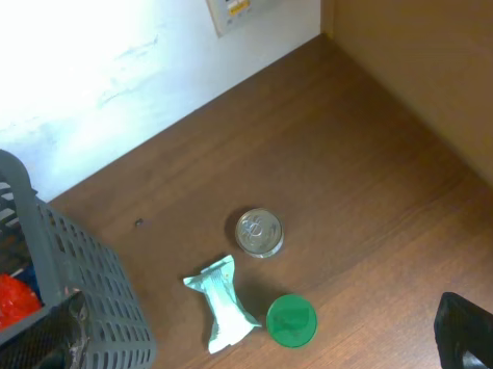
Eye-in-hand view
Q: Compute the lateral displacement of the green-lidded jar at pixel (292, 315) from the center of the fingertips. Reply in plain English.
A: The left-right offset of the green-lidded jar at pixel (292, 315) with respect to the end effector is 3.4 cm right.
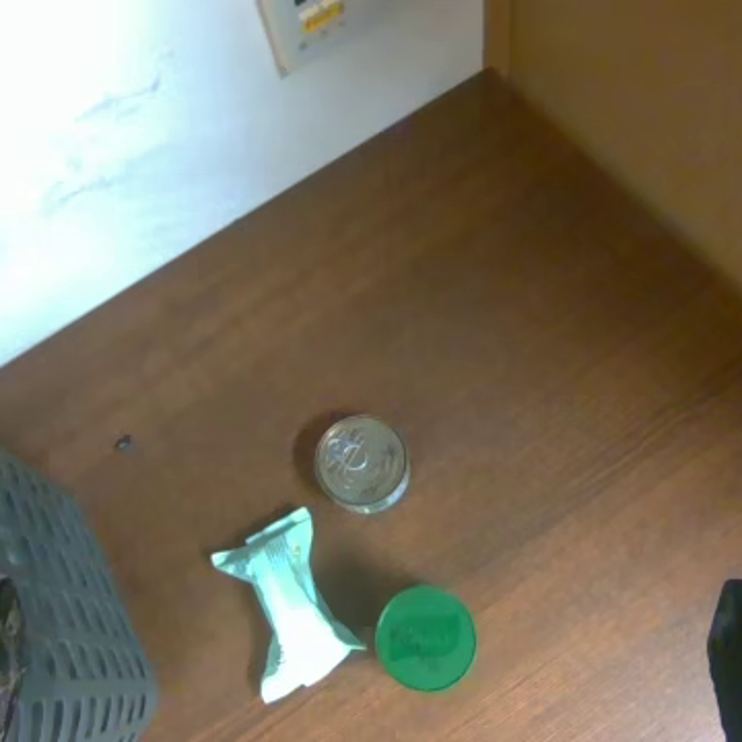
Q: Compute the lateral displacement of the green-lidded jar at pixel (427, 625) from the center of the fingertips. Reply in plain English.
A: The left-right offset of the green-lidded jar at pixel (427, 625) with respect to the end effector is 3.4 cm right.
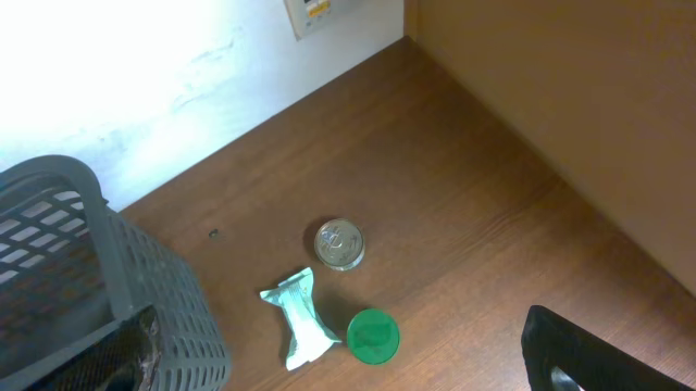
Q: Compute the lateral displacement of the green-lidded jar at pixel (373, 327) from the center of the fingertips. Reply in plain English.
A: The left-right offset of the green-lidded jar at pixel (373, 327) with respect to the end effector is 3.4 cm right.
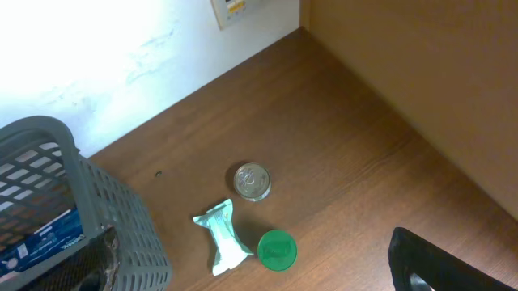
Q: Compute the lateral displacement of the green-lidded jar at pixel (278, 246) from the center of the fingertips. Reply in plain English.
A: The left-right offset of the green-lidded jar at pixel (278, 246) with respect to the end effector is 3.4 cm right.
